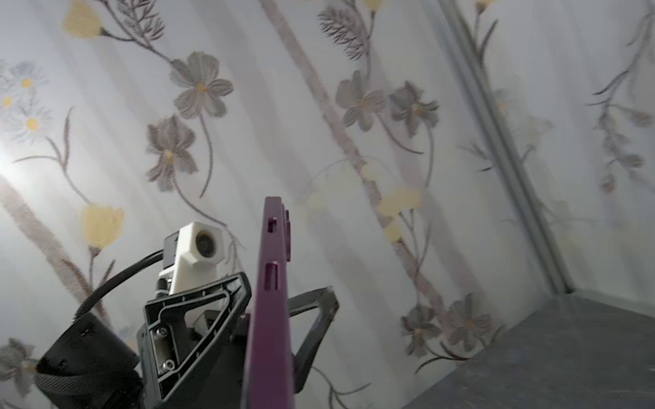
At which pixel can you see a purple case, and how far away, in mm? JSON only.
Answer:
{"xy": [268, 382], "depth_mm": 77}

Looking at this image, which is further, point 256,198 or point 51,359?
point 256,198

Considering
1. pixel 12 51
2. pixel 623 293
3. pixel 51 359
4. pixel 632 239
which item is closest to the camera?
pixel 51 359

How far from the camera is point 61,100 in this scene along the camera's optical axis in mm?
591

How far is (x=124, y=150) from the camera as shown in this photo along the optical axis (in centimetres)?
62.4

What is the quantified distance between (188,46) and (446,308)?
68.3 cm

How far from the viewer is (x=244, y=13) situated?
68.1cm

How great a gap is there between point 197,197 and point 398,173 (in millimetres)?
385

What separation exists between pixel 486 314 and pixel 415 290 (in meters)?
0.169

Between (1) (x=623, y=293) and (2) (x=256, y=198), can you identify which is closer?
(2) (x=256, y=198)

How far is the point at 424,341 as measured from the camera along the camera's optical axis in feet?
2.661

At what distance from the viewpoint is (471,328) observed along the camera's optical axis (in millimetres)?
841

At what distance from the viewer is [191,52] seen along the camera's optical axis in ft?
2.151

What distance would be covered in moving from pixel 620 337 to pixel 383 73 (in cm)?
56.6

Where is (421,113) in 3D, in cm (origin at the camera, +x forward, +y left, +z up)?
(78.8, -17.2, 16.0)

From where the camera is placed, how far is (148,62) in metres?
0.634

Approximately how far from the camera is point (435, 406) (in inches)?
28.10

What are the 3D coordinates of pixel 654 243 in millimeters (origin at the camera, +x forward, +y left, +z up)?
(684, -503, -63)
